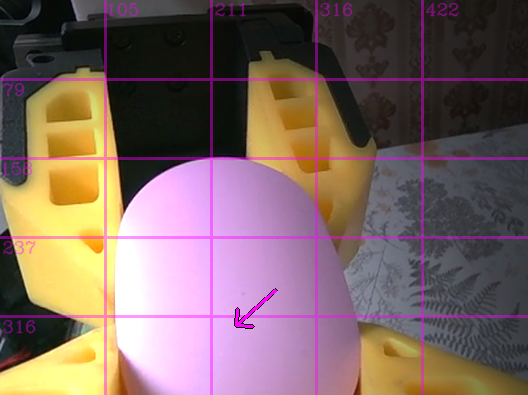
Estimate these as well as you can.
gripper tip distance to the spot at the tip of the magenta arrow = 16 millimeters
